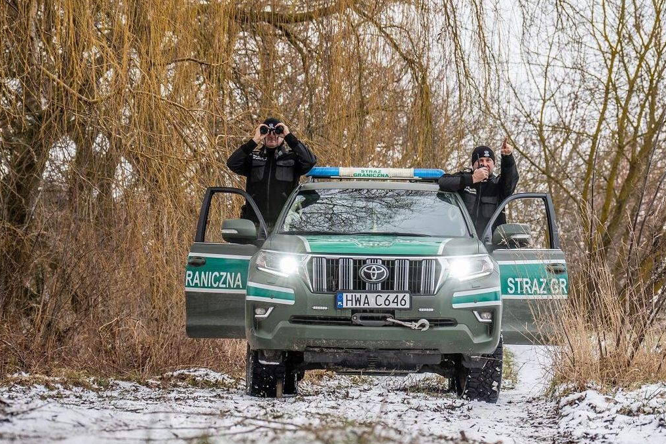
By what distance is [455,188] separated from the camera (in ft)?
49.5

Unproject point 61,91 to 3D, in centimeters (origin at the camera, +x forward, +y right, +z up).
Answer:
(1429, -228, 110)

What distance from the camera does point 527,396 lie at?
1519 cm

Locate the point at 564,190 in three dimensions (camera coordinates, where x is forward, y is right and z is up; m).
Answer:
(35.85, 4.90, 0.66)

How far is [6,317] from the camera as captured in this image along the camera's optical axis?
17.1m

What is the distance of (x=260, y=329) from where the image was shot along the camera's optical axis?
12321 mm

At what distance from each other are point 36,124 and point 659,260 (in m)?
5.89

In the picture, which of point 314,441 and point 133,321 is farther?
point 133,321

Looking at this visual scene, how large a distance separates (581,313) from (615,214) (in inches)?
828

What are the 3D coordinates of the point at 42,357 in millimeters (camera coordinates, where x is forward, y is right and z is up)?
(14841, -2539, -1186)

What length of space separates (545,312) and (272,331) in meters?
2.79

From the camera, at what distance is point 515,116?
3420cm

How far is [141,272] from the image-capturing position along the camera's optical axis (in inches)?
621

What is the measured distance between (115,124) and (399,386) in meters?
3.89

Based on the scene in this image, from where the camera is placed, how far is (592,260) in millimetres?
14790

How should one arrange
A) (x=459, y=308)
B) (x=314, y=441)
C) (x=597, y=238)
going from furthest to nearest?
(x=597, y=238)
(x=459, y=308)
(x=314, y=441)

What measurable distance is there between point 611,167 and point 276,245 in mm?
23395

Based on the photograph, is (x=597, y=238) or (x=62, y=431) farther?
(x=597, y=238)

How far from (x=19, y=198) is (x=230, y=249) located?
4.10 meters

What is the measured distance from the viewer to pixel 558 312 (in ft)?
46.0

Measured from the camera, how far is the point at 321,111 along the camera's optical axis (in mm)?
17661

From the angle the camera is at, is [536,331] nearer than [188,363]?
Yes

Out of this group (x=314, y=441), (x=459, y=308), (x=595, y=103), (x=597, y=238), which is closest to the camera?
(x=314, y=441)
